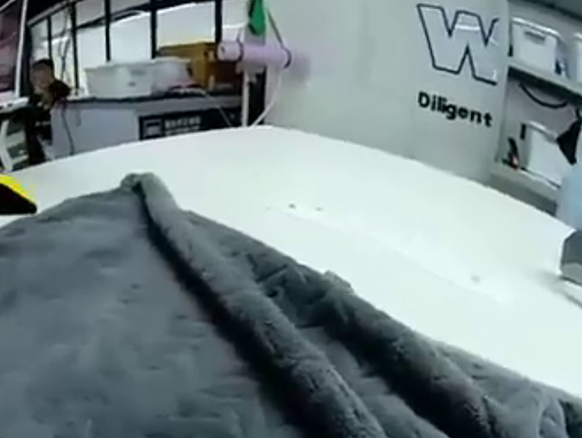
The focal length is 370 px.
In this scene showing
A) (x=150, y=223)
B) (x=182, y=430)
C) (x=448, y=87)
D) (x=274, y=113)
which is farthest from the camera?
(x=274, y=113)

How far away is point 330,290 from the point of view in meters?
0.239

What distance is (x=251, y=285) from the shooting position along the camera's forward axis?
0.234m

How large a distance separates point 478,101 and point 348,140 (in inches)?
38.42

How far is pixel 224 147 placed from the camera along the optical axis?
76.2cm

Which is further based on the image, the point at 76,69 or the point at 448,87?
the point at 76,69

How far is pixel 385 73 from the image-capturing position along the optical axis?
92.75 inches

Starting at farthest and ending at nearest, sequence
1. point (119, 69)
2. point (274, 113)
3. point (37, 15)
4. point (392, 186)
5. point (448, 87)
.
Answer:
point (37, 15)
point (274, 113)
point (448, 87)
point (119, 69)
point (392, 186)

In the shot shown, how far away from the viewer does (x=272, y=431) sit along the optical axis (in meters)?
0.153

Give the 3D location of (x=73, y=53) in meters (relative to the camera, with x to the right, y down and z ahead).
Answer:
(-2.983, -2.648, 4.486)

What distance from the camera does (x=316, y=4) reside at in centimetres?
232.7

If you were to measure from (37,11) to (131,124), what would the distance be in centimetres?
496.2

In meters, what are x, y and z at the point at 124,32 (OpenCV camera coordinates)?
(-1.880, -2.461, 3.957)

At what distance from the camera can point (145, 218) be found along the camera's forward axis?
34.4cm

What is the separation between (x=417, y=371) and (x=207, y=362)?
0.118 meters

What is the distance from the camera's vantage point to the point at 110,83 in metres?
2.010

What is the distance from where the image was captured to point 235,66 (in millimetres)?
2275

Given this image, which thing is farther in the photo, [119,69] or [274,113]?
[274,113]

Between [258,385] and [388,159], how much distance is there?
78.1 cm

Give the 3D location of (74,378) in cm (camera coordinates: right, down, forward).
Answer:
(-11.0, 8.3, 15.6)

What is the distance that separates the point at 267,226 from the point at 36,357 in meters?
0.266

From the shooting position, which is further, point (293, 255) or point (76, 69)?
point (76, 69)

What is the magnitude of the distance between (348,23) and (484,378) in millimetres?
2575
